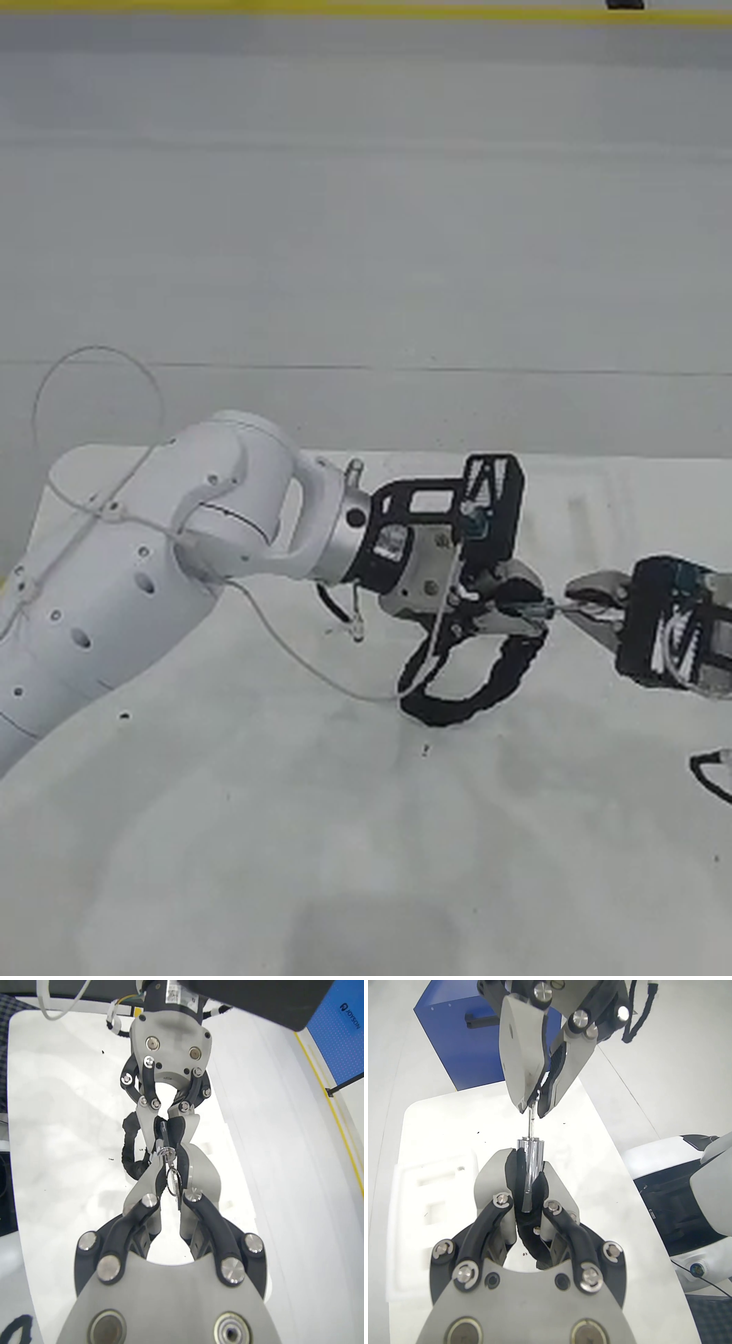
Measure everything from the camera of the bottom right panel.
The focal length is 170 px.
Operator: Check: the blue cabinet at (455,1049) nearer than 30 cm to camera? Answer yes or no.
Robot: No
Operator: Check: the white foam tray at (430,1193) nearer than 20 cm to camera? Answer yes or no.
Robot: No
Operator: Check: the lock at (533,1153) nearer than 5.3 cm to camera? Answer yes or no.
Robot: No
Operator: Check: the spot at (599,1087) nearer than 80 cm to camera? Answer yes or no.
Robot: No
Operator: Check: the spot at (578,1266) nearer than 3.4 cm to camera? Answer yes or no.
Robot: No
